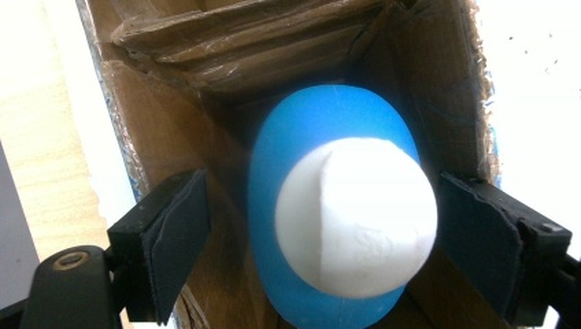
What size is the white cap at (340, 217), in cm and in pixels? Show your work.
Physical size ≈ 2.9 cm
Edge pixels: (276, 217), (436, 217)
Apparent size = 436 - 276 = 160 px
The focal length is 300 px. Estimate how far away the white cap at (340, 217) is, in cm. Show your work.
Depth = focal length * physical size / apparent size = 300 * 2.9 / 160 = 5.4 cm
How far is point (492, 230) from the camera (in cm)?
6.6
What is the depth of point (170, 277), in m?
0.068
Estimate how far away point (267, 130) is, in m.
0.085
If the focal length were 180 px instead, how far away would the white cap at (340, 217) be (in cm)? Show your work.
Depth = focal length * physical size / apparent size = 180 * 2.9 / 160 = 3.3 cm
